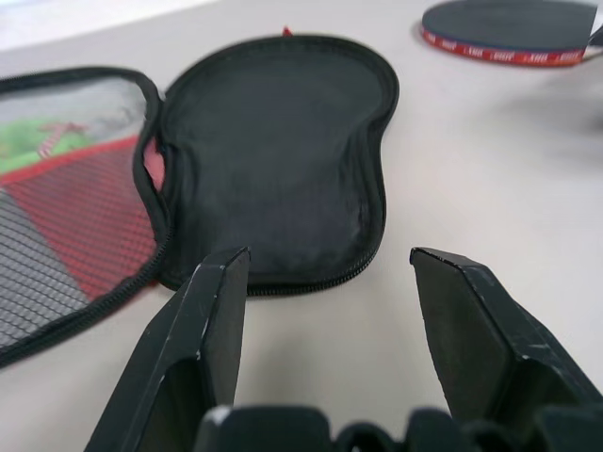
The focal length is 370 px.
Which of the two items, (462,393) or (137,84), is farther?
(137,84)

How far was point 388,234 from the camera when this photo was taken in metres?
0.180

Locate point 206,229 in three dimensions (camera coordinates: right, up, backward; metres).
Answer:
(-0.047, -0.001, -0.185)

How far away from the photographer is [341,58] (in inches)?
11.83

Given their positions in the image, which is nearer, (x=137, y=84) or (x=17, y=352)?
(x=17, y=352)

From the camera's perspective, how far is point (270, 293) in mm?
161

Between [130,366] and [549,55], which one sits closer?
[130,366]

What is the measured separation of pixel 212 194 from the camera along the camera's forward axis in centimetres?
20.1

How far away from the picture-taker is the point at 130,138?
235 millimetres

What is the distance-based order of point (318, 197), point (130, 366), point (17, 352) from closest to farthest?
point (130, 366) → point (17, 352) → point (318, 197)

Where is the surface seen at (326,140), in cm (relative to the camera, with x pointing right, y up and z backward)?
(1.5, 5.3, -22.5)

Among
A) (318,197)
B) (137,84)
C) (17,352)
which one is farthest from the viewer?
(137,84)

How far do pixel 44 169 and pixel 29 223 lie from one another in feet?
0.141

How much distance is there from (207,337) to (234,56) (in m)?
0.301

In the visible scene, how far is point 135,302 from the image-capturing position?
16.1 centimetres

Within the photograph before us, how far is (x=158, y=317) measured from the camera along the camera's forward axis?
6.8cm

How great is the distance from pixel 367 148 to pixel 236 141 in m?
0.081

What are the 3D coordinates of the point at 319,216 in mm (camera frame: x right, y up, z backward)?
(9, 6, -185)

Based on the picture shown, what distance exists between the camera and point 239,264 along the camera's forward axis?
3.51 inches

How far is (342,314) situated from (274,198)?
7.5 cm

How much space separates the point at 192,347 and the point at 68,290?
0.133 meters

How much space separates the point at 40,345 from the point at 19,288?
3.1cm

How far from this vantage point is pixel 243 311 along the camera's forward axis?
0.092 m
